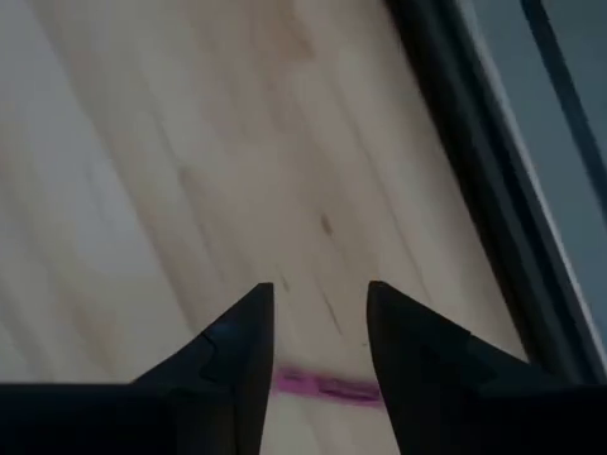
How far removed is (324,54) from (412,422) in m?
0.148

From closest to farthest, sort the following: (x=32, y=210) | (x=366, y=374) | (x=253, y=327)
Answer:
(x=253, y=327)
(x=32, y=210)
(x=366, y=374)

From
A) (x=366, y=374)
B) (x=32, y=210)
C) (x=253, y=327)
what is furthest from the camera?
(x=366, y=374)

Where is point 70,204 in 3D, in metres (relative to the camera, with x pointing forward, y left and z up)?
(0.147, 0.086, 0.009)

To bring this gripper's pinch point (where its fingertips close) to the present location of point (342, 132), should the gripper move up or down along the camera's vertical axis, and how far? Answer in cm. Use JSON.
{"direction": "up", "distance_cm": 6.0}

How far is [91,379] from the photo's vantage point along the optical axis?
14.8 cm

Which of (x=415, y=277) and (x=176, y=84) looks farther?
(x=415, y=277)

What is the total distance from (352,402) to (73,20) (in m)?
0.188

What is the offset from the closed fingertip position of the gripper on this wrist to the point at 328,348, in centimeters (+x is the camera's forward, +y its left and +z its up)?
(6.4, -0.5, -3.2)

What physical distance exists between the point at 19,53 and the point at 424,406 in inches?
6.75

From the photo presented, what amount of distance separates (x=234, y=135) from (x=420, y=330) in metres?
0.116

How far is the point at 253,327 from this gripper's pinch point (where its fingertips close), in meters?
0.036

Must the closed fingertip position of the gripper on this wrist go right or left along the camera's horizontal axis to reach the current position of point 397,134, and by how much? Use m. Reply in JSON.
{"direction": "right", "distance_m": 0.037}

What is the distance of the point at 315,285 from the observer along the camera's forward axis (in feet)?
0.568

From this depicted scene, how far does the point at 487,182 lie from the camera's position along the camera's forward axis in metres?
0.183

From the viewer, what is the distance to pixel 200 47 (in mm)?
162

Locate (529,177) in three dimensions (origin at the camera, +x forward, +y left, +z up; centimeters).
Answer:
(18.4, -9.8, 2.2)

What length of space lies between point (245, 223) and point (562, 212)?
150 millimetres

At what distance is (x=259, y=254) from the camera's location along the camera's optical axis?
16.7 cm

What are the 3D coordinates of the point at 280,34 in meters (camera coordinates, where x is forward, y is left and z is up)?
(0.171, 0.010, 0.080)

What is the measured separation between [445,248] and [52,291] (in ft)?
0.537

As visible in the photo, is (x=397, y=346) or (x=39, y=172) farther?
(x=39, y=172)

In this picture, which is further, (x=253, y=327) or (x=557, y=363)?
(x=557, y=363)

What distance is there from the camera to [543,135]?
194mm

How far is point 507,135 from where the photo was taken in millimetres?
182

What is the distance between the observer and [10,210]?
0.142m

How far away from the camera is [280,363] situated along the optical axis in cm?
16.8
